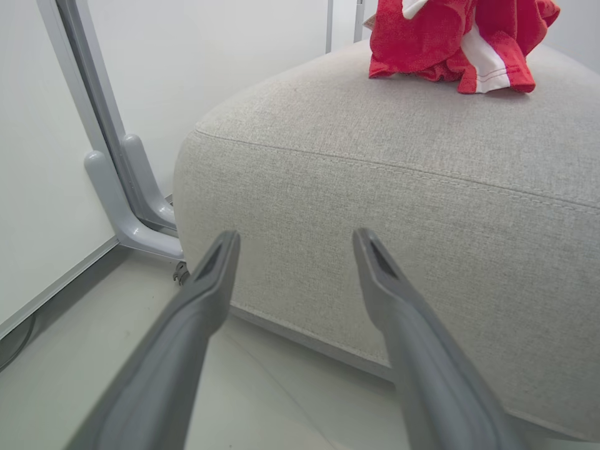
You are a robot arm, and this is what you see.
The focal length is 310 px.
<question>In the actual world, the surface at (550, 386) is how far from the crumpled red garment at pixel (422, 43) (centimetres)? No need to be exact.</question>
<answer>35 centimeters.</answer>
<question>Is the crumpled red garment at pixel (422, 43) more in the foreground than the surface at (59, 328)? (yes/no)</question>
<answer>Yes.</answer>
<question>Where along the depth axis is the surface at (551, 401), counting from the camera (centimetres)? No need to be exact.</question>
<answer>25 centimeters.</answer>
